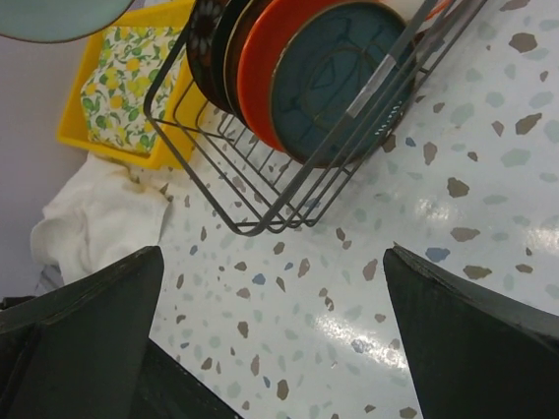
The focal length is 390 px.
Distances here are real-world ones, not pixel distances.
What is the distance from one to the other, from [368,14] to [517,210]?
0.184 meters

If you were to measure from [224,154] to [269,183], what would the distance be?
0.095m

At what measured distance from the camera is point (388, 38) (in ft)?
1.006

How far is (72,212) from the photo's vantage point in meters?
0.641

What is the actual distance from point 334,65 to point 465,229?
16.6cm

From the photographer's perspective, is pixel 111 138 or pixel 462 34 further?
pixel 111 138

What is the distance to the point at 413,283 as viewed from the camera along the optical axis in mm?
120

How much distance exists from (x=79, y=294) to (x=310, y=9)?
27.0cm

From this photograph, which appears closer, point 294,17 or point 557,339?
point 557,339

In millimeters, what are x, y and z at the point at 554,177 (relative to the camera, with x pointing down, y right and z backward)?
(-23, 197, -276)

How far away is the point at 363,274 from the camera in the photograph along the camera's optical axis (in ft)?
1.153

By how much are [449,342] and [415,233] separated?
0.246m

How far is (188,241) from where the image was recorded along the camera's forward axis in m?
0.514

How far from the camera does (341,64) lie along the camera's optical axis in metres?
0.305

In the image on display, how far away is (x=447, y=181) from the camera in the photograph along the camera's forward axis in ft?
1.061

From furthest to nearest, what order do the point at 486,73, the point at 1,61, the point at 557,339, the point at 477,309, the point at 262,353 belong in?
the point at 1,61
the point at 262,353
the point at 486,73
the point at 477,309
the point at 557,339

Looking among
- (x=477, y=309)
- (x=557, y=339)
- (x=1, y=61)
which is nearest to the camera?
(x=557, y=339)

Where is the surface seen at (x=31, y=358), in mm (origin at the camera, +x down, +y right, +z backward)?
(28, -46, -71)

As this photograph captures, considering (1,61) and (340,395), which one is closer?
(340,395)

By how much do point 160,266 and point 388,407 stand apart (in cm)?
25.2

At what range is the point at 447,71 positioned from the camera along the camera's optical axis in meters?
0.343

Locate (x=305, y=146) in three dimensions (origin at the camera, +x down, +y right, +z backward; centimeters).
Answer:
(-5.4, 2.2, -33.1)

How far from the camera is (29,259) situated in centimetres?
75.8
